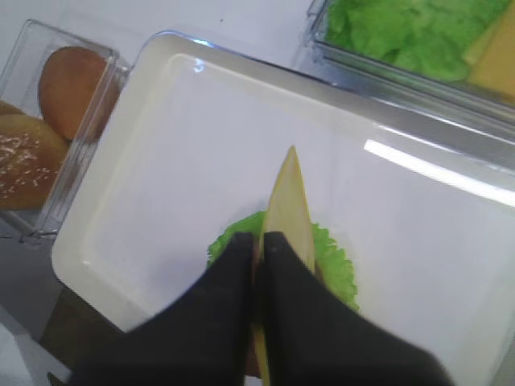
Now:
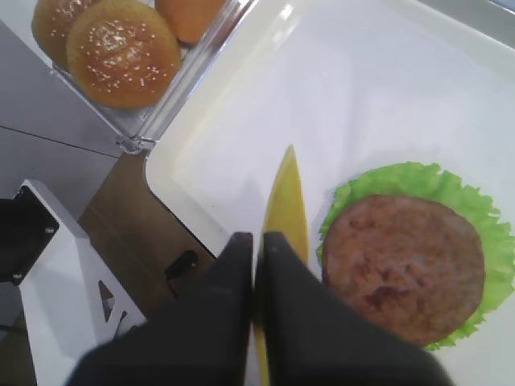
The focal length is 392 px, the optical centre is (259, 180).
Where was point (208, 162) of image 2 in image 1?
[109, 241]
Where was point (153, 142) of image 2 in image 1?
[53, 233]
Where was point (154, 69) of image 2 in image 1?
[45, 169]
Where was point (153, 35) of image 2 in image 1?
[37, 141]
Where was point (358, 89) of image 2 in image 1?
[219, 153]
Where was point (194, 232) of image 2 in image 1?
[100, 310]
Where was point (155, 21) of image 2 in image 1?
[38, 129]
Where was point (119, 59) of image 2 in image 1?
[9, 167]
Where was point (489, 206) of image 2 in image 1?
[327, 234]
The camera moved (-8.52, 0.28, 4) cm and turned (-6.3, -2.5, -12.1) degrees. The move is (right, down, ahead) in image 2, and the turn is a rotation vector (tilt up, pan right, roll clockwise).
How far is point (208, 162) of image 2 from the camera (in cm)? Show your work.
In image 1: (109, 241)
Lens distortion: small
Corrected for the turn = (109, 241) rotated by (6.3, 2.5, 12.1) degrees = (124, 167)
Disparity in x = 124 − 208 = -84 px
Pixels from centre = 124 − 259 = -135 px
Depth = (focal length × move right − pixels from centre × move ahead) / disparity = (392 × (-8.52) − (-135) × 4) / (-84) = (-3339.84 − (-540)) / (-84) = -2799.84 / (-84) = 33.3 cm
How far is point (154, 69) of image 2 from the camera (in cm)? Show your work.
In image 1: (45, 169)
Lens distortion: small
Corrected for the turn = (45, 169) rotated by (6.3, 2.5, 12.1) degrees = (75, 84)
Disparity in x = 75 − 154 = -79 px
Pixels from centre = 75 − 259 = -184 px
Depth = (focal length × move right − pixels from centre × move ahead) / disparity = (392 × (-8.52) − (-184) × 4) / (-79) = (-3339.84 − (-736)) / (-79) = -2603.84 / (-79) = 33.0 cm
